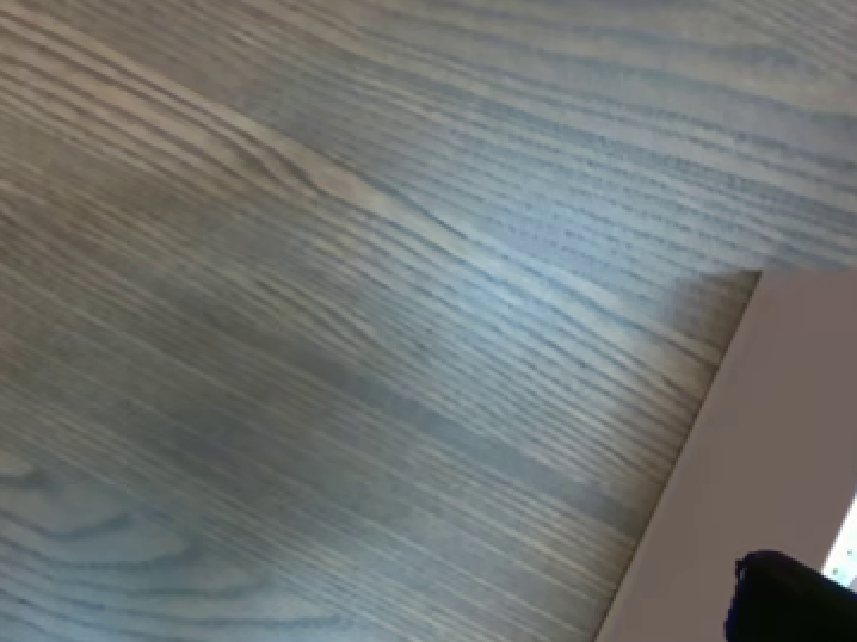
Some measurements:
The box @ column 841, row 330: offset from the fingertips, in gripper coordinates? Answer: Right 155 millimetres / down 43 millimetres / forward 148 millimetres.
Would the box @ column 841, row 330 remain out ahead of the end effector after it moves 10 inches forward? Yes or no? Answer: No.
